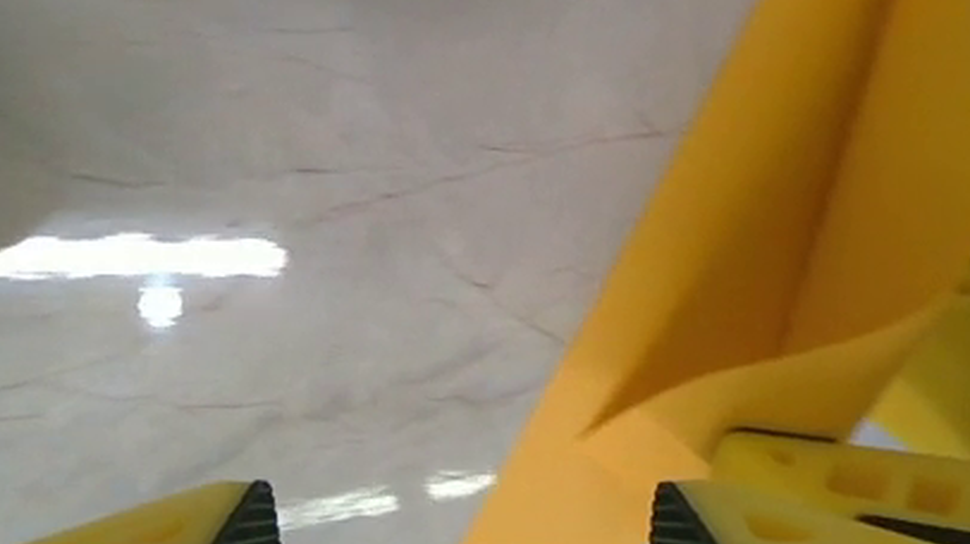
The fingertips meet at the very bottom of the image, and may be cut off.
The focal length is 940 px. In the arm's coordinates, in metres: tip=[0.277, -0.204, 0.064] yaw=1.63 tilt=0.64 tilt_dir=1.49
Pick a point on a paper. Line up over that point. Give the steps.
Paper: pixel (811, 230)
Where the gripper would land: (248, 288)
Offset right in the image ≈ 0.131 m
Offset up in the image ≈ -0.043 m (measured in the arm's xy plane; from this camera angle, the point appears above the landing spot)
Image right, in the arm's axes = (cos(yaw), sin(yaw)) = (cos(1.63), sin(1.63)) = (-0.059, 0.998)
Image up, in the arm's axes = (-sin(yaw), cos(yaw)) = (-0.998, -0.059)
Move = offset right × image right + offset up × image up = 0.131 × (-0.059, 0.998) + (-0.043) × (-0.998, -0.059) = (0.035, 0.133) m
Target = tip + move = (0.277, -0.204) + (0.035, 0.133) = (0.312, -0.071) m
Length of the move = √(0.035² + 0.133²) = 0.138 m
Lined up already (within 0.02 m)? 0.138 ≥ 0.02, so no
